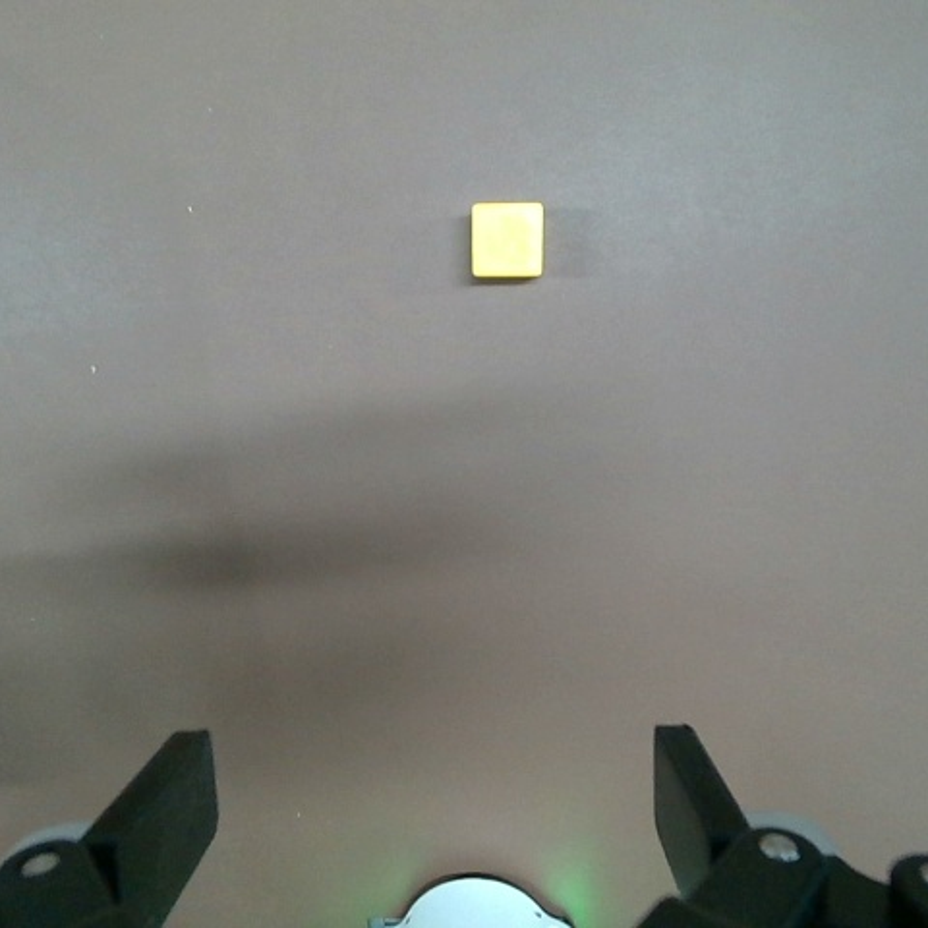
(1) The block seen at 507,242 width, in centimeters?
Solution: ~5.2 cm
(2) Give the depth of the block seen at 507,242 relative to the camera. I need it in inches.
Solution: ~21.0 in
